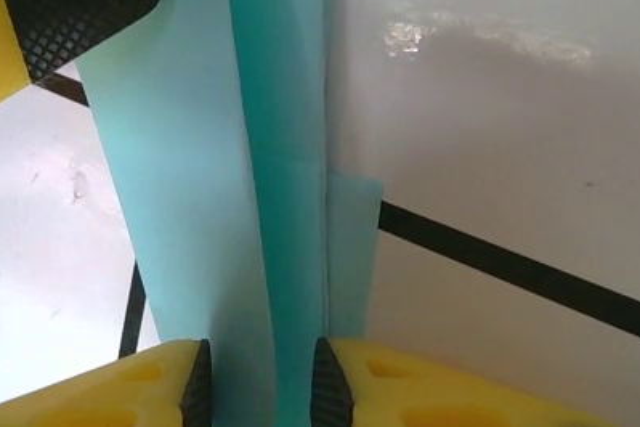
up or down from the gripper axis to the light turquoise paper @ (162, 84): up
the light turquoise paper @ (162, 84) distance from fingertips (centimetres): 4.5
